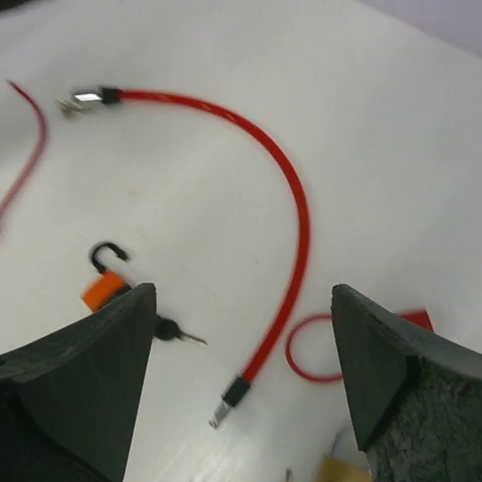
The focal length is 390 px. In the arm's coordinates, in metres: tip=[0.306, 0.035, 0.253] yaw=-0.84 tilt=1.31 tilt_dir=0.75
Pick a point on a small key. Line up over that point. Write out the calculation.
Small key: at (167, 328)
Spot straight below the gripper: (267, 374)
Offset right in the picture ≈ -0.097 m
Offset up in the picture ≈ 0.043 m
Picture right, in the arm's axes = (cos(yaw), sin(yaw)) = (cos(-0.84), sin(-0.84)) = (0.667, -0.745)
Picture up, in the arm's axes = (-sin(yaw), cos(yaw)) = (0.745, 0.667)
Move = offset right × picture right + offset up × picture up = -0.097 × (0.667, -0.745) + 0.043 × (0.745, 0.667) = (-0.033, 0.101) m
Goal = tip + move = (0.306, 0.035) + (-0.033, 0.101) = (0.273, 0.136) m
Distance to move = √((-0.033)² + 0.101²) = 0.106 m
Lined up before moving (within 0.02 m)? 0.106 ≥ 0.02, so no
